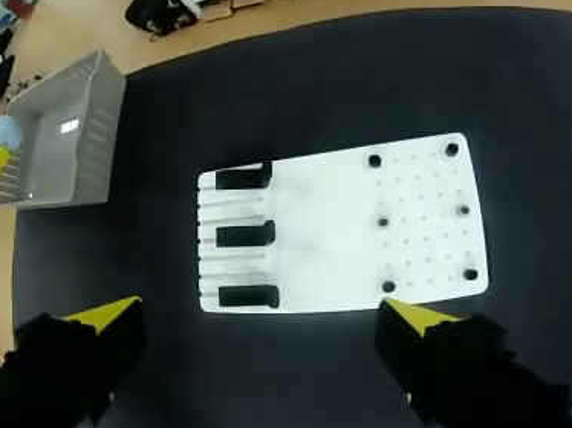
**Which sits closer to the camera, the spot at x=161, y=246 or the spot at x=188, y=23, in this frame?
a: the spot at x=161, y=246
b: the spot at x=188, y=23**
a

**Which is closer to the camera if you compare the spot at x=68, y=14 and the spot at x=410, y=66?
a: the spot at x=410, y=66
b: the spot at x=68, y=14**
a

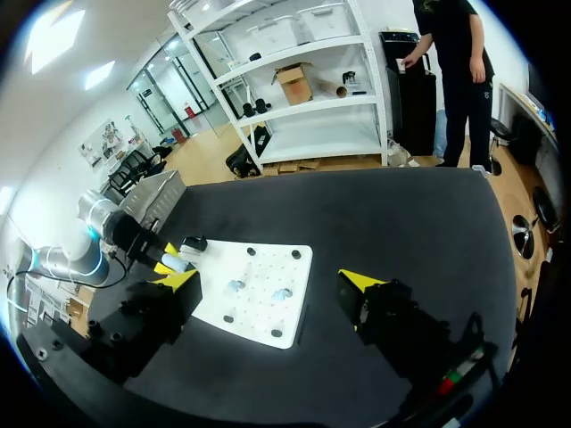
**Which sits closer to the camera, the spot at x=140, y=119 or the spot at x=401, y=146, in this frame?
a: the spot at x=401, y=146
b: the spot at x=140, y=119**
a

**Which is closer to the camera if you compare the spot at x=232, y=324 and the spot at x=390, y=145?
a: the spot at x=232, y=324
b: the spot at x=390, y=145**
a

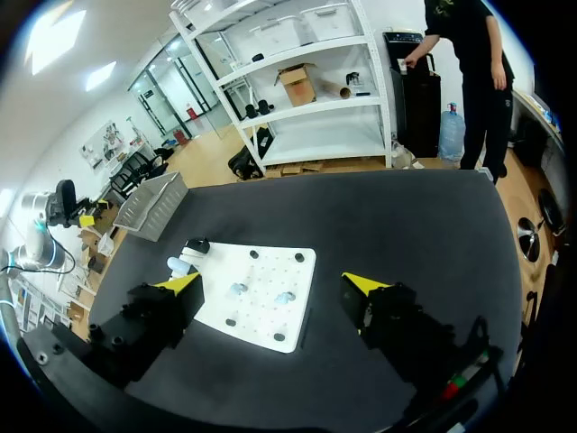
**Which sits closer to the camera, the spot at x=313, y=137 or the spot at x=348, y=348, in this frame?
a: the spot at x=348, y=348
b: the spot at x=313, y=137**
a

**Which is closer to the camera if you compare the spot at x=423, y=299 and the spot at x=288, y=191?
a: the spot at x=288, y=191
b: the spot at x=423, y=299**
b

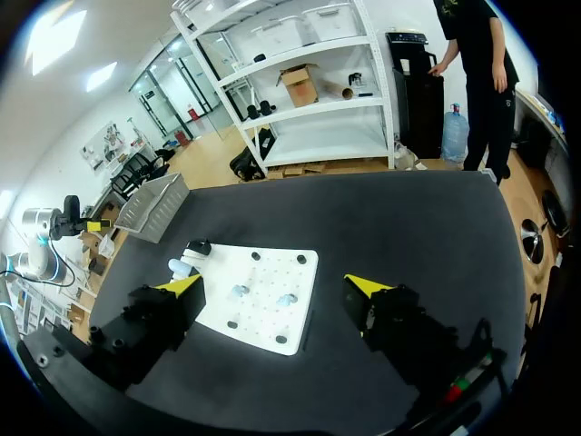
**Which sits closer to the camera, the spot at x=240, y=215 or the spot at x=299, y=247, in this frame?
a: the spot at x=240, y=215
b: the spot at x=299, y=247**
b

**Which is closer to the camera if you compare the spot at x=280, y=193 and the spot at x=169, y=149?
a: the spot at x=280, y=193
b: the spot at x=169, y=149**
a

